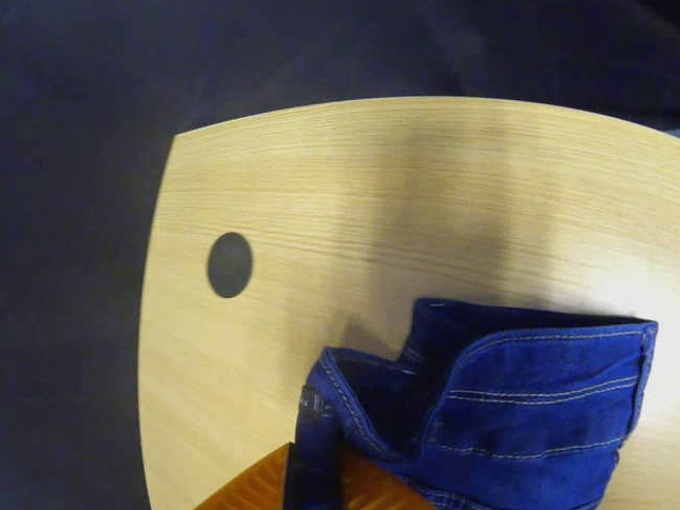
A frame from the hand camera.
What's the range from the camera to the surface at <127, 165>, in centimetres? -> 28.1
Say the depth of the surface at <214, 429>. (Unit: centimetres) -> 24.7
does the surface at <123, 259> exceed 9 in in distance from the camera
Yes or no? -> yes
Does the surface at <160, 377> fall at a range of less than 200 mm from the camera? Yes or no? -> no
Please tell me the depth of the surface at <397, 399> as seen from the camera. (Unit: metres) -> 0.154
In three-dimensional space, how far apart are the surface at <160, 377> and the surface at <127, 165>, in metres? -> 0.256
